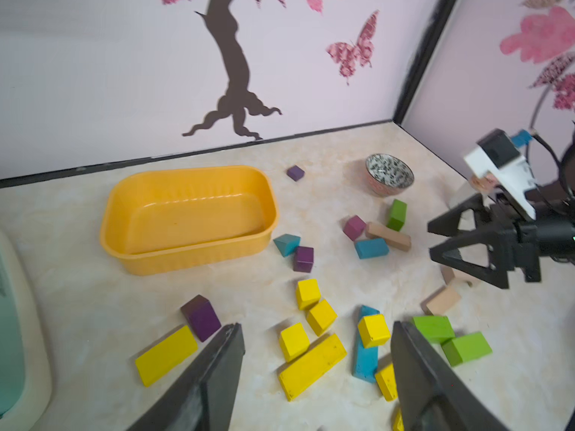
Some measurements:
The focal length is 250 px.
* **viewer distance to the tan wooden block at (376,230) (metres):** 0.51
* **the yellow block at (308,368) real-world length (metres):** 0.09
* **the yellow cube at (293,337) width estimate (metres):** 0.04
